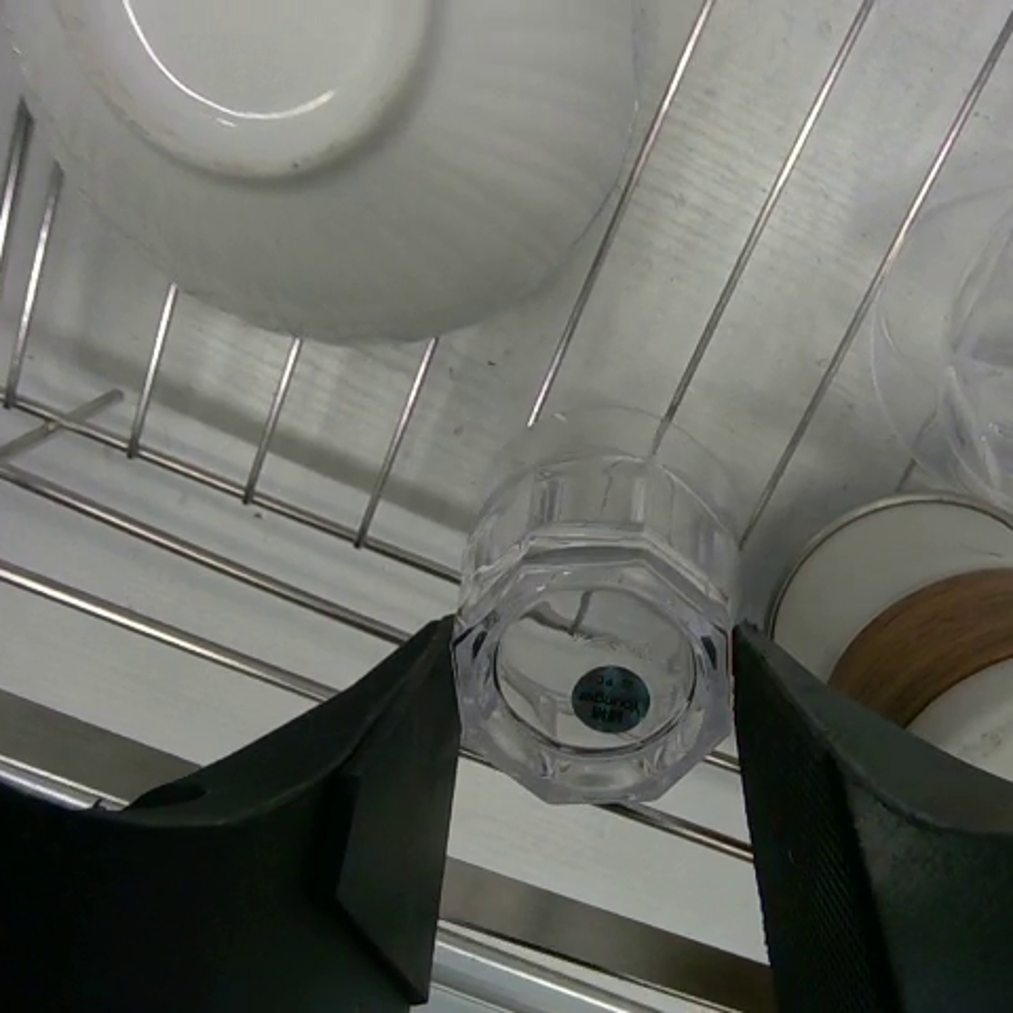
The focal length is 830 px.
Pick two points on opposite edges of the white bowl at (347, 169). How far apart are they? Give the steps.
Real size ≈ 9.8 cm
Edge pixels: (66, 171), (619, 171)
Apparent size = 619 - 66 = 553 px
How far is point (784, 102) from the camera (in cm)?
20.3
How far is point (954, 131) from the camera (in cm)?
20.5
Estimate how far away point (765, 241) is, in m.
0.213
